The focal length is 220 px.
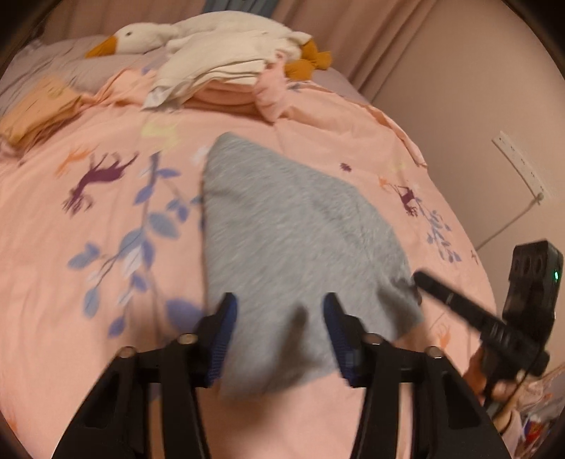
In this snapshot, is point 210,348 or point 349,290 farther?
point 349,290

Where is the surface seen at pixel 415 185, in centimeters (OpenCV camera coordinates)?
(40.7, -17.4, 55.7)

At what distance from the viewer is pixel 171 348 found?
0.07 metres

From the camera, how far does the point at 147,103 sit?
292mm

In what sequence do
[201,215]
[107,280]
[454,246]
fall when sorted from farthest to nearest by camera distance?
[454,246], [201,215], [107,280]

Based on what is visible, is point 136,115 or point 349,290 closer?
point 349,290

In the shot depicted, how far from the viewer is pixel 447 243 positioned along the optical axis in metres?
0.44

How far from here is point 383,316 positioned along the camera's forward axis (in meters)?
0.20

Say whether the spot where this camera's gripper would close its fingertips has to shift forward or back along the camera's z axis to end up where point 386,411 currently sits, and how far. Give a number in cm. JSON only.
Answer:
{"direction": "back", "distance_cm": 8.9}

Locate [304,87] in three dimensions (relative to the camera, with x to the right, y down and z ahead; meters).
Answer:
(0.060, -0.414, 0.475)

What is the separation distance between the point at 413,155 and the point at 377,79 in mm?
986

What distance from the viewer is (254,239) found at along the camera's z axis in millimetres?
179

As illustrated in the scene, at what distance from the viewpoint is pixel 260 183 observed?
0.681 ft

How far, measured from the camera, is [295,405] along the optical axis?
149 millimetres

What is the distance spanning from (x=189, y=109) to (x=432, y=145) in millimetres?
1281

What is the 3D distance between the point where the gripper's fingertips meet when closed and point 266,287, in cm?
3.7

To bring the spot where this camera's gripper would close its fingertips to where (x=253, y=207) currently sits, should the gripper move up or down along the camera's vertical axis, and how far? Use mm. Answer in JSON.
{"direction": "up", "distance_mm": 66}

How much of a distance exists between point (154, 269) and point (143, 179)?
0.13 meters

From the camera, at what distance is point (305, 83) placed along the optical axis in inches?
18.42

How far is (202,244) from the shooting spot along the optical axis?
0.20m

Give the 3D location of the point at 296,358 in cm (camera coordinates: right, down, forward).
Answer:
(1.1, 8.9, 15.1)

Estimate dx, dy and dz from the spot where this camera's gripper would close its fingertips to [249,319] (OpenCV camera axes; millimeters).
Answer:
(-23, 21, 20)

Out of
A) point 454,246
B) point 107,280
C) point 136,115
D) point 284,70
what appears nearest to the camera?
point 107,280

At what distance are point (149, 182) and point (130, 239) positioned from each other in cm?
8.6

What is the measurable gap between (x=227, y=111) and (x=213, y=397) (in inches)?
18.40

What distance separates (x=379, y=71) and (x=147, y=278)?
1.73 m

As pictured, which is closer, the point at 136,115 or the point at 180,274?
the point at 180,274
